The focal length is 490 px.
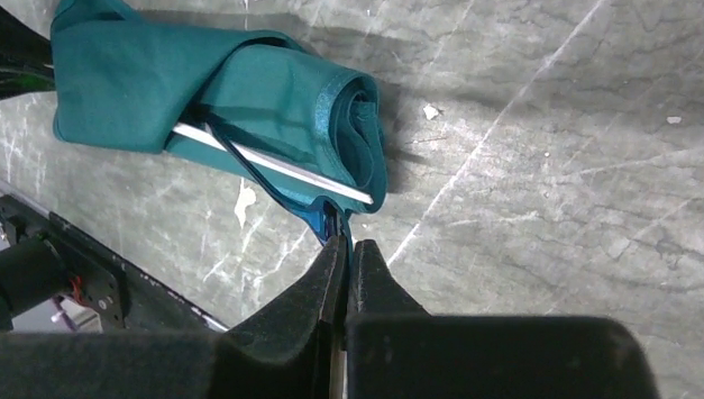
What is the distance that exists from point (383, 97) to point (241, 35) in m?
0.078

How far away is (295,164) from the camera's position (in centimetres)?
24.4

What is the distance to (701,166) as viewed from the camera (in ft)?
0.569

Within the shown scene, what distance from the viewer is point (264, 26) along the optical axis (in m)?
0.260

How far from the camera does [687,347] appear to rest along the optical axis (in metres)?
0.201

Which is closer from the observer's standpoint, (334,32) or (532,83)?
(532,83)

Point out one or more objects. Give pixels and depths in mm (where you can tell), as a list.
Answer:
- case (147,103): 291 mm
- blue utensil (330,219)

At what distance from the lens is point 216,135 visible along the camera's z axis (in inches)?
10.54

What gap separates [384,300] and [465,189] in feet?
0.488

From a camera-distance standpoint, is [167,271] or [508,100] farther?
[167,271]

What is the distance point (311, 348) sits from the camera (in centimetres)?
6.2

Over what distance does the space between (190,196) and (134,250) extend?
0.115 meters

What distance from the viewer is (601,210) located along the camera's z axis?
20.0 cm

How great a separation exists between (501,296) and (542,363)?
22.3 centimetres

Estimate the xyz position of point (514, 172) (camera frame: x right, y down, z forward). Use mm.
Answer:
(73, -12, 215)

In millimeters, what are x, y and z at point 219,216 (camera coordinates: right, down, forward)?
(-92, 12, 346)

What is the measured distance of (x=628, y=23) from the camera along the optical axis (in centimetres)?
16.9

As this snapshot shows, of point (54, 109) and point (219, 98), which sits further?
point (54, 109)
